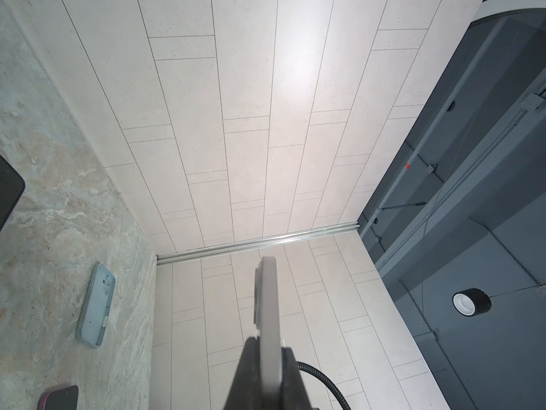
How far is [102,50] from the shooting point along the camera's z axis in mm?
445

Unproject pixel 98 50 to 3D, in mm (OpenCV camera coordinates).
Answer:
(-341, -281, 442)

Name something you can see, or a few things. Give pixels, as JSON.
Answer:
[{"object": "phone", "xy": [268, 301]}]

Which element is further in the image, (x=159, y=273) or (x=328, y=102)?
(x=159, y=273)

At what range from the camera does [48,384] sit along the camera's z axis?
0.983ft

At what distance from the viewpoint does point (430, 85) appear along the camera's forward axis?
0.689 m

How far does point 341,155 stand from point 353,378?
2.304 ft

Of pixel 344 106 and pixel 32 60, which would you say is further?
pixel 344 106

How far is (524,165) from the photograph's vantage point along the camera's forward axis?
2052mm

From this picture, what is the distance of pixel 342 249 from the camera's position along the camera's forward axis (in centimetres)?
105.9

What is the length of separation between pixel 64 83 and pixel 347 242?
1.072m

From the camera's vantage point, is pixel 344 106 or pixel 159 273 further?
pixel 159 273

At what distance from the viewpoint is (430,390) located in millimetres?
773

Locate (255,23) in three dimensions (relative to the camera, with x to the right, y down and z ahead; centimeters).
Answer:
(-3.8, -34.1, 48.2)

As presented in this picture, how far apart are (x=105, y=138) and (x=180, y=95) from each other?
0.699ft

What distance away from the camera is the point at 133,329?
0.598m

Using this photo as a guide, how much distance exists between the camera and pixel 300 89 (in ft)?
1.957

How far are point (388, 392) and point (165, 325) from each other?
2.636ft
